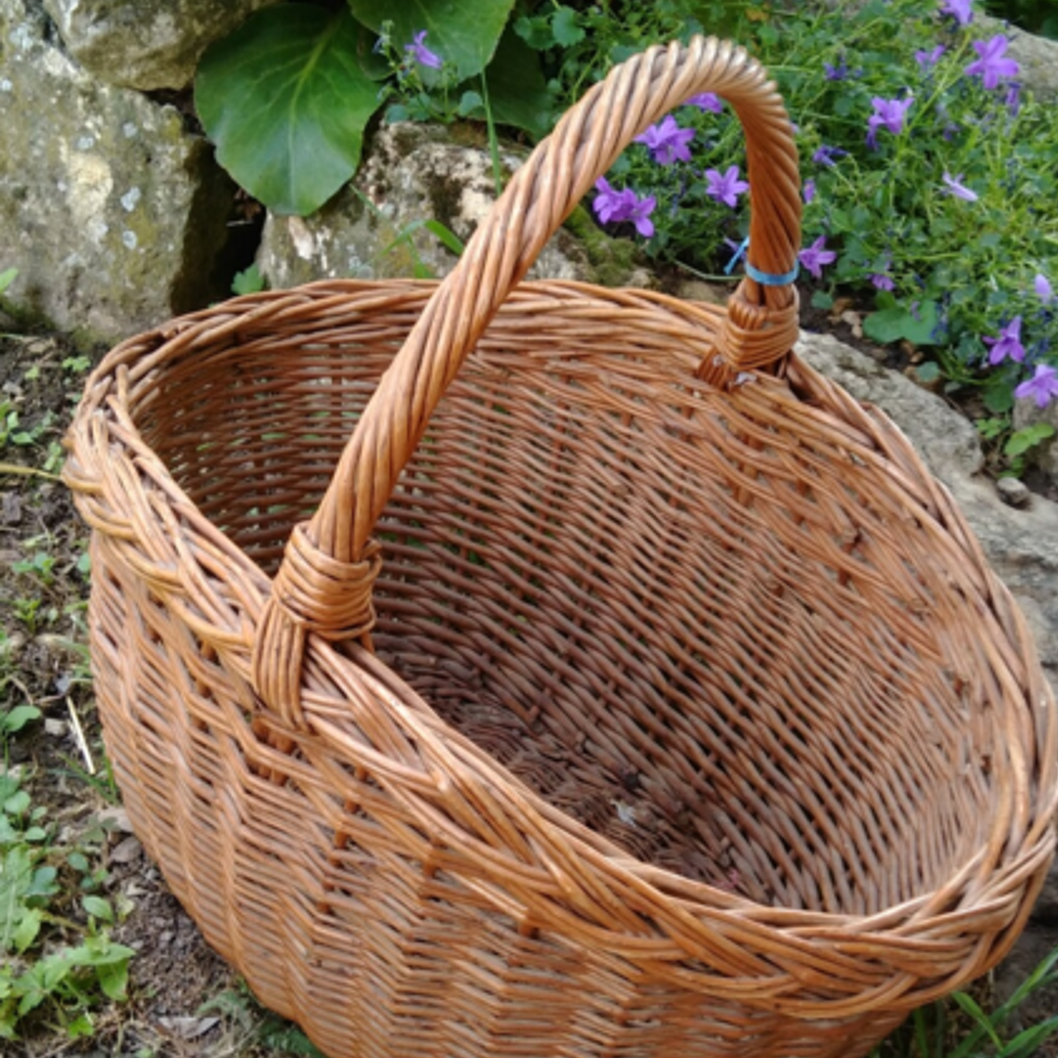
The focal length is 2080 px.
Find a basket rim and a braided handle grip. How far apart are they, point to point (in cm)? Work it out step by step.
Basket rim: pixel (425, 725), depth ≈ 79.3 cm
Braided handle grip: pixel (486, 285), depth ≈ 79.6 cm
Offset across the image ≈ 16.9 cm
Depth offset = 79.6 − 79.3 = 0.3 cm
Total distance = √(offset across the image² + depth offset²) = √(16.9² + 0.3²) = 16.9 cm
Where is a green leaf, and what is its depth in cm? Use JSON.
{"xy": [287, 104], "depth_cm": 126.5}
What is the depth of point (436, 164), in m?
1.255
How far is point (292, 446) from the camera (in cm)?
111.9
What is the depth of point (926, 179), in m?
1.241
